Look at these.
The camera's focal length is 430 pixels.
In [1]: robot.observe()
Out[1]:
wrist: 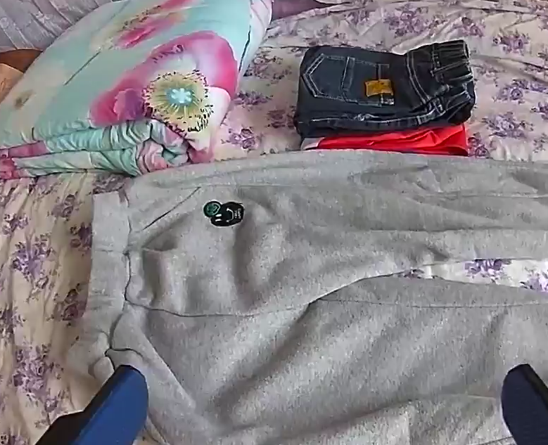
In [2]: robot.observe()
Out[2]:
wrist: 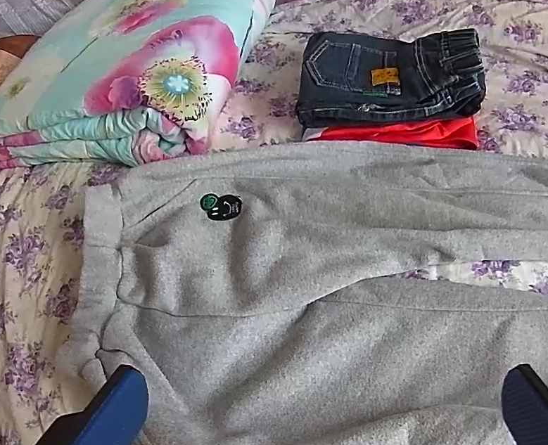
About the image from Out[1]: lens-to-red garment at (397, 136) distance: 53 centimetres.
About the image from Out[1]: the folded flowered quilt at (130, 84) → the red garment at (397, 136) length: 36 centimetres.
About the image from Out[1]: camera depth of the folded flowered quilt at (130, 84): 54 centimetres.
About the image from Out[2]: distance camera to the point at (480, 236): 41 centimetres.
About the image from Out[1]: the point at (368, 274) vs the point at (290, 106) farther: The point at (290, 106).
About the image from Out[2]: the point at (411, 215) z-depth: 43 centimetres.
